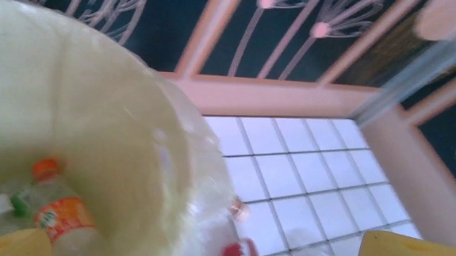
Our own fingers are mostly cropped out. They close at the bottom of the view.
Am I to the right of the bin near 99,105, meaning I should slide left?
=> Yes
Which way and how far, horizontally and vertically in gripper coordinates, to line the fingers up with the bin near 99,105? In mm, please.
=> Go 99 millimeters to the left and 39 millimeters down.
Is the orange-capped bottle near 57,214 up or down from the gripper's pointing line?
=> Move down.
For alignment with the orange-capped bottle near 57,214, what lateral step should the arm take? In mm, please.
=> Looks like 160 millimeters to the left.
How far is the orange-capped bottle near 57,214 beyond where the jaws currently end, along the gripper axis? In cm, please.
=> Estimated 19.6 centimeters.
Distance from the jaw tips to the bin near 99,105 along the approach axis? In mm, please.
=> Approximately 209 millimeters.
